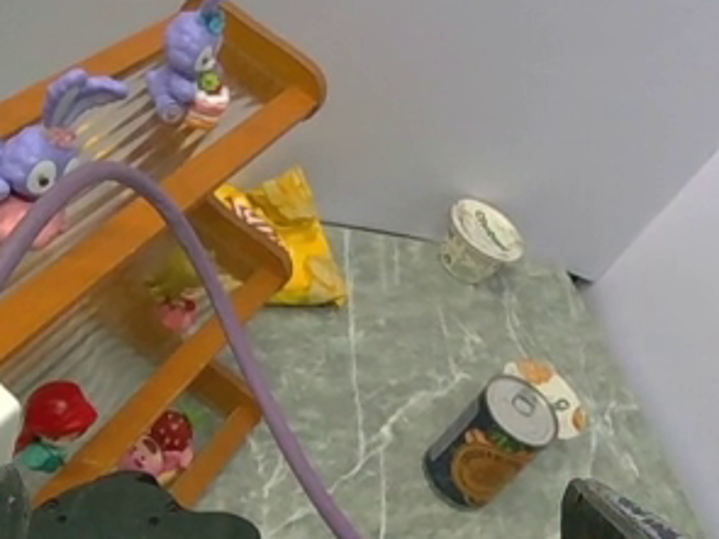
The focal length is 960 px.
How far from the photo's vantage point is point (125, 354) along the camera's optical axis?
1.932 feet

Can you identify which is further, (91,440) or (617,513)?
(91,440)

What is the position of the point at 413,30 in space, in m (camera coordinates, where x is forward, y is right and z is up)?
(0.901, 0.048, 0.215)

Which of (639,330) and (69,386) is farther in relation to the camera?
(639,330)

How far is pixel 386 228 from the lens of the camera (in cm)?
109.9

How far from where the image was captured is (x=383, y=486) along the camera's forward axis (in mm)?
826

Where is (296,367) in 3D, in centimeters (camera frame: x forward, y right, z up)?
(87.8, -5.9, -9.1)

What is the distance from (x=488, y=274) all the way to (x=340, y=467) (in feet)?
1.18

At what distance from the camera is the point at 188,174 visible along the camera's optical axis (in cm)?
51.2

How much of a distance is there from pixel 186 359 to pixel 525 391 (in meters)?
0.35

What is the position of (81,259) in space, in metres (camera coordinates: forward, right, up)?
(0.432, -0.126, 0.004)

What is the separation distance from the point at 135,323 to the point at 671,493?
665mm

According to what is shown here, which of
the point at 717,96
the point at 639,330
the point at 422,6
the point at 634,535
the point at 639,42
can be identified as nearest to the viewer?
the point at 634,535

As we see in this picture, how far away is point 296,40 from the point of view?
0.87 metres

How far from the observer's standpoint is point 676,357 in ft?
3.70

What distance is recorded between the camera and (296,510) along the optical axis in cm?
76.1

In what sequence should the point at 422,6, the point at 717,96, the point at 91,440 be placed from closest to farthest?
the point at 91,440 < the point at 422,6 < the point at 717,96

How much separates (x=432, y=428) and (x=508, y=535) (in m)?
0.12

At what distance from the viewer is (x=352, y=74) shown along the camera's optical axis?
92.2cm

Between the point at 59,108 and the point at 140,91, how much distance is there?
0.547ft

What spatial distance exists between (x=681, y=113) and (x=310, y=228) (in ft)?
1.39

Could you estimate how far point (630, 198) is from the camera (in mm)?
1151
